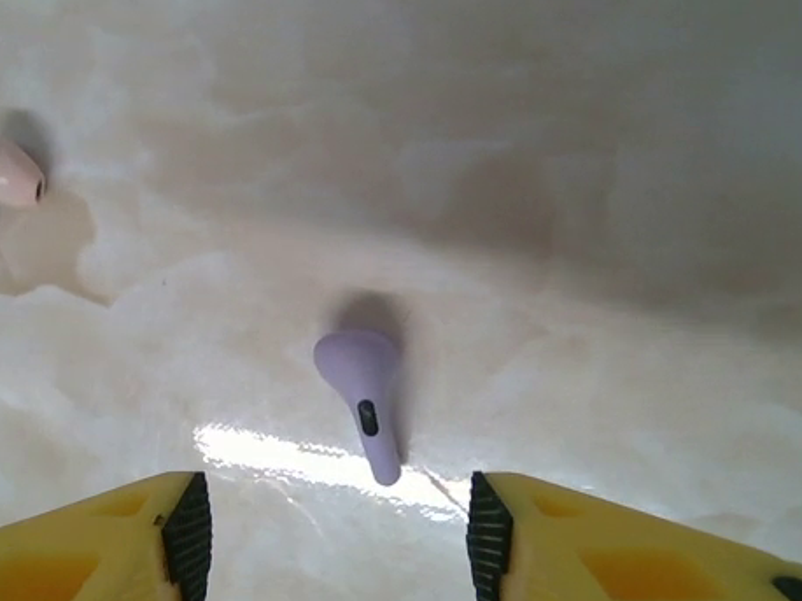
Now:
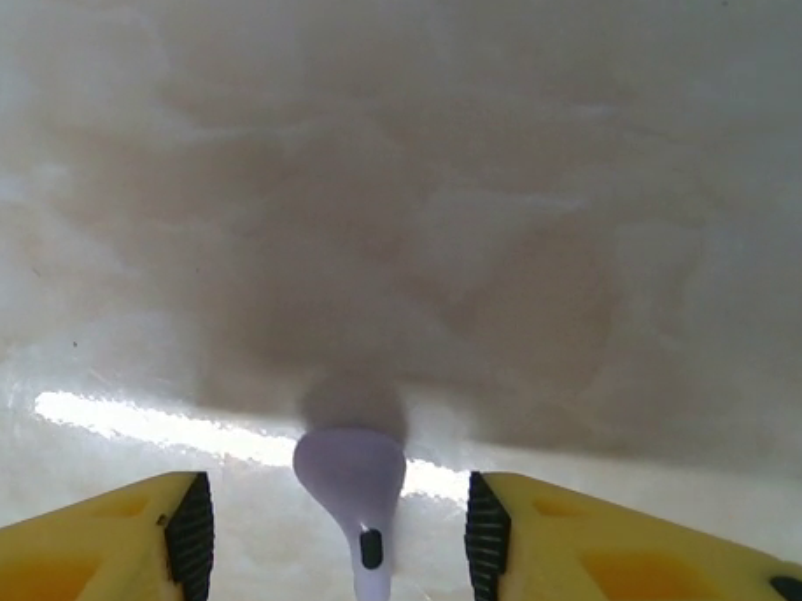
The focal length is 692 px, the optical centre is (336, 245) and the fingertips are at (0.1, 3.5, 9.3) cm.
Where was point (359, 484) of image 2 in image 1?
[362, 371]
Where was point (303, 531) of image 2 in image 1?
[330, 423]
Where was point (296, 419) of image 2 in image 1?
[318, 326]
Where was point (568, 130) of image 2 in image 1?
[497, 88]
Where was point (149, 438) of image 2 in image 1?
[217, 352]
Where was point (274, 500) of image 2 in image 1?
[307, 397]
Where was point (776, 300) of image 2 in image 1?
[686, 207]
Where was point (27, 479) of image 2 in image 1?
[135, 390]
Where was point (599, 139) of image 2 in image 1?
[521, 92]
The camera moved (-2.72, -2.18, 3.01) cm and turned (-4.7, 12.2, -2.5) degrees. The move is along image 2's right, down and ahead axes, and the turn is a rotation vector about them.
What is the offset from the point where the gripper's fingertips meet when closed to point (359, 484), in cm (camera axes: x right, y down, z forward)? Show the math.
Same point in image 1: (362, 371)
Lens distortion: small
Corrected for the turn = (362, 371) rotated by (4.7, -12.2, 2.5) degrees = (210, 312)
Parallax in y = 312 − 484 = -172 px
Pixels from centre = 312 − 245 = 67 px
Depth = (focal length × move down − pixels from centre × move ahead) ÷ parallax = (692 × (-2.18) − 67 × 3.01) ÷ (-172) = (-1508.56 − 201.67) ÷ (-172) = -1710.23 ÷ (-172) = 9.9 cm
Right of the camera = (x − centre x) × depth ÷ focal length = (359 − 336) × 9.9 ÷ 692 = 0.3 cm
Down from the camera = (y − centre y) × depth ÷ focal length = (484 − 245) × 9.9 ÷ 692 = 3.4 cm
From the fingertips = (right, down, depth) − fingertips = (0.3, 3.4, 9.9) − (0.1, 3.5, 9.3) = (0.2, -0.1, 0.6) cm
Is that point where the fingertips would close? maybe
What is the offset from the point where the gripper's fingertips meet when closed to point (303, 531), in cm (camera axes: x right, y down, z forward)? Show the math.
Same point in image 1: (330, 423)
Lens distortion: small
Corrected for the turn = (330, 423) rotated by (4.7, -12.2, 2.5) degrees = (175, 364)
Parallax in y = 364 − 531 = -167 px
Pixels from centre = 364 − 245 = 119 px
Depth = (focal length × move down − pixels from centre × move ahead) ÷ parallax = (692 × (-2.18) − 119 × 3.01) ÷ (-167) = (-1508.56 − 358.19) ÷ (-167) = -1866.75 ÷ (-167) = 11.2 cm
Right of the camera = (x − centre x) × depth ÷ focal length = (303 − 336) × 11.2 ÷ 692 = -0.5 cm
Down from the camera = (y − centre y) × depth ÷ focal length = (531 − 245) × 11.2 ÷ 692 = 4.6 cm
From the fingertips = (right, down, depth) − fingertips = (-0.5, 4.6, 11.2) − (0.1, 3.5, 9.3) = (-0.6, 1.1, 1.9) cm
Is that point where the fingertips would close? no
